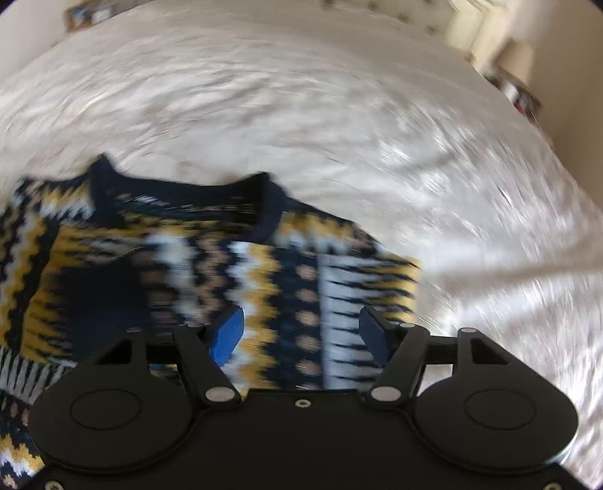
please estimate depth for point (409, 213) 27.6cm
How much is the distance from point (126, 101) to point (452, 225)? 46.3cm
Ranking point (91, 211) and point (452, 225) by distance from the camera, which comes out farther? Point (452, 225)
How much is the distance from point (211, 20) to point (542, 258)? 104.0cm
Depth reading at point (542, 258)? 29.4cm
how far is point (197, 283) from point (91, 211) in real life 12.7cm
